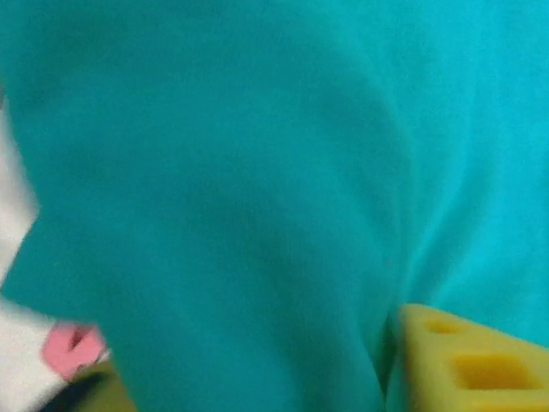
Operator: Find the gripper displacement, left-right and up-down in the camera view, that aligns it with the teal t-shirt at column 326, row 113. In mm, please. Format: JSON Use signs: + is right and down.
Robot: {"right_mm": -3, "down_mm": -39}
Operator: How far is it, along the gripper's heading, from the fingertips to the teal t-shirt at column 326, row 113 in mm? Format: JSON
Robot: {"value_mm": 21}
